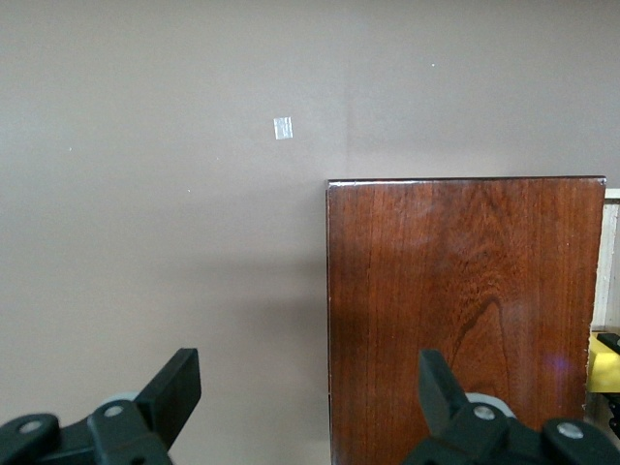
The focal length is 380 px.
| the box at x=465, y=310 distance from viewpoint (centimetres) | 36 |
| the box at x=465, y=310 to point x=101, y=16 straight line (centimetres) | 60 |
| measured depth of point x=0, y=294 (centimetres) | 58 |
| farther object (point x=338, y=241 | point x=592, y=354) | point x=592, y=354 |
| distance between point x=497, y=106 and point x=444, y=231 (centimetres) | 29 |
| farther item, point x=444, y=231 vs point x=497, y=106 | point x=497, y=106 |
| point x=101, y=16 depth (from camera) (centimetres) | 52 |
